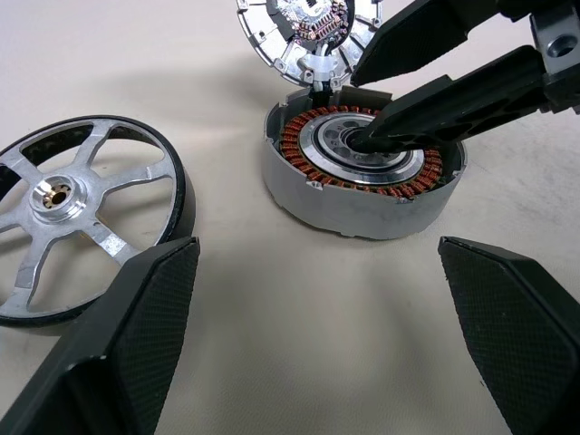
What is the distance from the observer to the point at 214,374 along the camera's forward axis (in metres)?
0.108

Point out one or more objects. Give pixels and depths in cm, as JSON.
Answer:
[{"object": "spoked rotor", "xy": [72, 217], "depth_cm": 12.8}, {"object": "housing", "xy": [362, 172], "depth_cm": 14.8}]

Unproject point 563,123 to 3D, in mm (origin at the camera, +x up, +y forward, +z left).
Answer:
(63, 229, -176)

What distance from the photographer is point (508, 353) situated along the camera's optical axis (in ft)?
0.237

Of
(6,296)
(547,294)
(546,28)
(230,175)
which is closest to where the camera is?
(547,294)

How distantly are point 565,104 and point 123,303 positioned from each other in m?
0.127

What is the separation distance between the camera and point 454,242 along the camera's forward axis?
0.320 ft

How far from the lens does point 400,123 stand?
0.143 metres

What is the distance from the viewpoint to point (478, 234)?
0.159 metres

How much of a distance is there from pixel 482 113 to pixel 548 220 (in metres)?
0.080

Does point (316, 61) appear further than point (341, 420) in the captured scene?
Yes

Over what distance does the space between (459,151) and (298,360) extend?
11.2cm

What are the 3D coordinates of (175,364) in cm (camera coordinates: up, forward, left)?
(-3.4, 8.3, 2.7)

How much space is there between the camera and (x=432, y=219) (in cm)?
15.4

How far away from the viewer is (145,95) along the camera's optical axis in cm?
21.9

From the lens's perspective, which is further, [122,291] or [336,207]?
[336,207]

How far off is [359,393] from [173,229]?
82mm

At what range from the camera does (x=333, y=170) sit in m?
0.148
